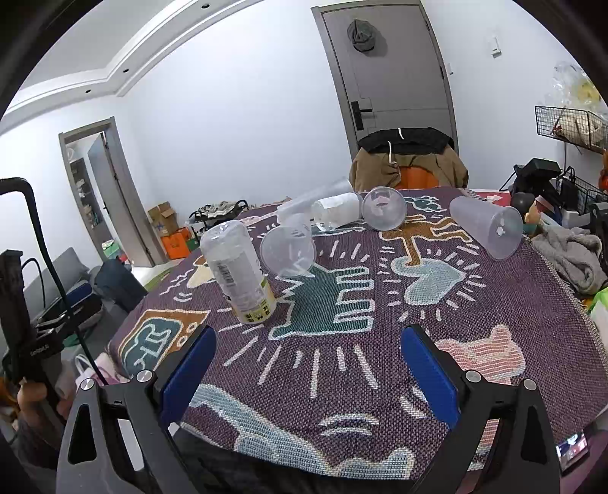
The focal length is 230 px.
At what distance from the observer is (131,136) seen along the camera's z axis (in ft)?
6.295

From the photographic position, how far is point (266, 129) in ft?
5.573

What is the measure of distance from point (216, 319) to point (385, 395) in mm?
253

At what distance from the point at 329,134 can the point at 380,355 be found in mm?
1773

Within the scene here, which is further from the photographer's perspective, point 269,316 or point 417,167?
point 417,167

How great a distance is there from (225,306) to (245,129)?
187.5cm

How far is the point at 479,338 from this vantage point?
0.187m

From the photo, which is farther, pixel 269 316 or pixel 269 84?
pixel 269 84

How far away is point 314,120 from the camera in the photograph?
5.182ft

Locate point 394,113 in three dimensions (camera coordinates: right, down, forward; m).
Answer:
(0.643, -1.093, 1.387)

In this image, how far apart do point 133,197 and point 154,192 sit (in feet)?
0.912

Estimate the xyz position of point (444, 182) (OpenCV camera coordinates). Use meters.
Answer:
(0.622, -0.358, 0.885)

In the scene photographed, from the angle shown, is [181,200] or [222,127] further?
[181,200]

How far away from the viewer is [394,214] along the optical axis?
0.411 m

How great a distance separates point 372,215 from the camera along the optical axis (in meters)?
0.422

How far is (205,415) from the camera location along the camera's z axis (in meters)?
0.189

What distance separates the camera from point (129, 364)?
27.0cm

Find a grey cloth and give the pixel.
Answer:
(573,255)
